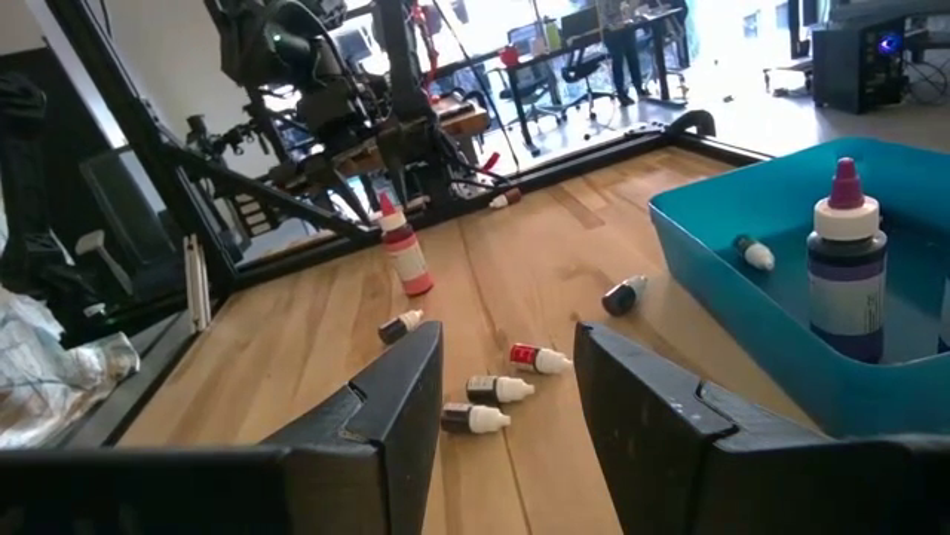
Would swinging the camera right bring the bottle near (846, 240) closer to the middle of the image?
Yes.

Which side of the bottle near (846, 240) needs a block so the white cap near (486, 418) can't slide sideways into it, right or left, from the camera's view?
Left.

